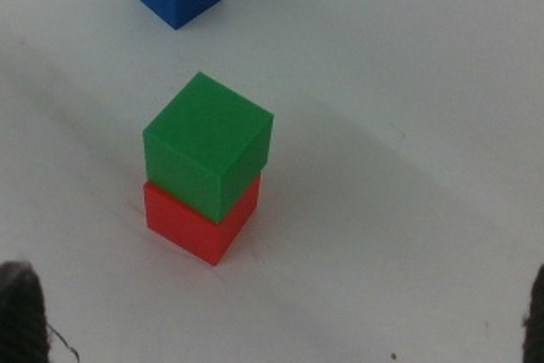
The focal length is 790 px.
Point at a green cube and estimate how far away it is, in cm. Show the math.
Pixel: (206, 138)
Endpoints: (172, 195), (239, 95)
Size in the image = sqrt((239 - 172)^2 + (195 - 95)^2) = 120 px
Actual size: about 6.6 cm
Distance = focal length * actual size / size in the image = 790 * 6.6 / 120 = 43.5 cm
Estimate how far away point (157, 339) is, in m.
0.447
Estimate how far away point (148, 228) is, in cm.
48.7
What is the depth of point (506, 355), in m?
0.455
